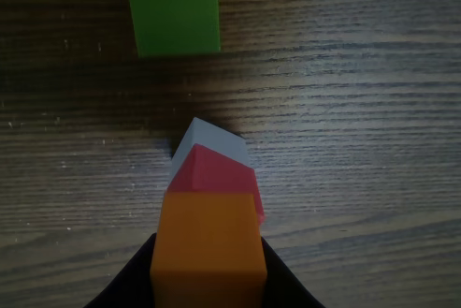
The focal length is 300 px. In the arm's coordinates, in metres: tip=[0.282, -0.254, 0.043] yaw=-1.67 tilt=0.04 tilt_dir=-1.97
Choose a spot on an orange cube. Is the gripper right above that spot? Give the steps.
Orange cube: pixel (208, 274)
Going straight down, the gripper lands at: (202, 162)
Error right in the image ≈ 0.000 m
Error up in the image ≈ 0.017 m, after correcting for the viewing angle (in raw pixels, the point is below the landing spot)
Image right, in the arm's axes = (cos(yaw), sin(yaw)) = (cos(-1.67), sin(-1.67)) = (-0.099, -0.995)
Image up, in the arm's axes = (-sin(yaw), cos(yaw)) = (0.995, -0.099)
Move = error right × image right + error up × image up = 0.000 × (-0.099, -0.995) + 0.017 × (0.995, -0.099) = (0.017, -0.002) m
New position = tip + move = (0.282, -0.254) + (0.017, -0.002) = (0.299, -0.256) m
Distance to move = √(0.017² + (-0.002)²) = 0.017 m
Lined up (within 0.02 m)? 0.017 < 0.02, so yes
